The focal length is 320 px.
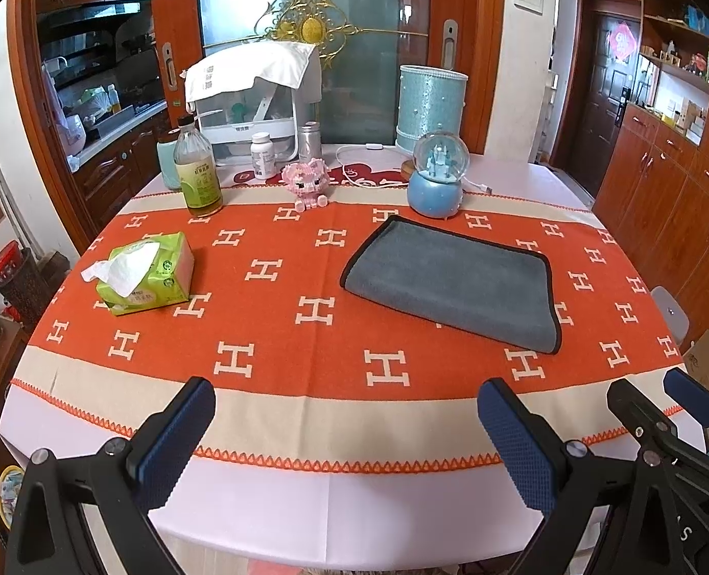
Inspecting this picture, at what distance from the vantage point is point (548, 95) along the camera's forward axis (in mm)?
2178

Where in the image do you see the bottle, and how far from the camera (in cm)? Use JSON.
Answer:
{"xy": [199, 174], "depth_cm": 47.9}

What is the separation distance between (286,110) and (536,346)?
66.6 cm

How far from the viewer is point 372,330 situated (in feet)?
1.220

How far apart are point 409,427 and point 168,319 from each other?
332 millimetres

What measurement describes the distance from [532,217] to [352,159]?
1.429 feet

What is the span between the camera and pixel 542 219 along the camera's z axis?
57.0 cm

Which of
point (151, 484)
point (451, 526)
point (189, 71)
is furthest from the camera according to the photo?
point (189, 71)

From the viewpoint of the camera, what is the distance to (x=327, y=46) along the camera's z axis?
63.3cm

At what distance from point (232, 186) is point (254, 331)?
40.4cm

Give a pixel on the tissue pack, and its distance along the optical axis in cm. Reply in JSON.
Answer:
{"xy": [152, 274], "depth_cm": 34.9}

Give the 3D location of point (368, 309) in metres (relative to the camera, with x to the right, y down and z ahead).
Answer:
(0.017, 0.028, 0.394)

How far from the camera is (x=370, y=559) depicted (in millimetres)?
196

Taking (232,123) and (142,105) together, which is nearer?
(232,123)

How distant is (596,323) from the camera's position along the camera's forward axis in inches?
14.84

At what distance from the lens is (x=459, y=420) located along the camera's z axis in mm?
292

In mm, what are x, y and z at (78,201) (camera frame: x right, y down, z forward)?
(-1216, -388, 953)

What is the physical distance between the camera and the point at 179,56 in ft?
1.953

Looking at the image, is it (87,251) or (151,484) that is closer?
(151,484)
